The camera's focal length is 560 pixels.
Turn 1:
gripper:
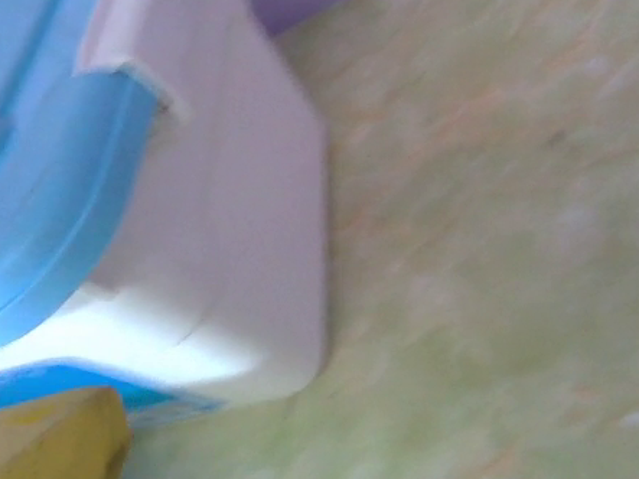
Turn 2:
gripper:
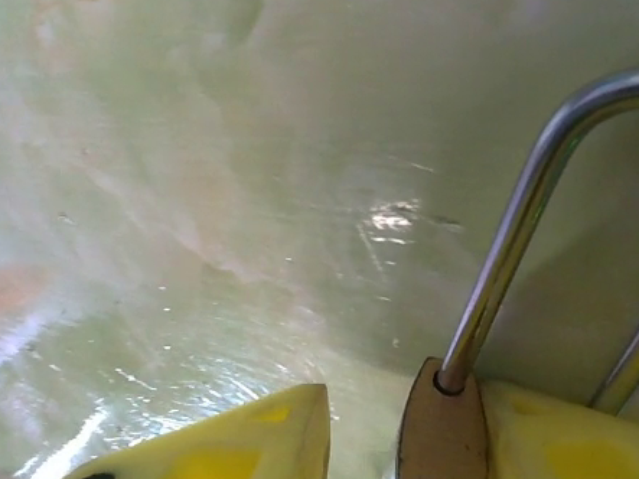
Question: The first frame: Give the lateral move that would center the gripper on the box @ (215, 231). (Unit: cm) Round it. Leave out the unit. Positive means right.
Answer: -7

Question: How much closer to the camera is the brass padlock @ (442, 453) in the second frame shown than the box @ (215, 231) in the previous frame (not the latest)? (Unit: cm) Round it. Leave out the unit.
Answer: 13

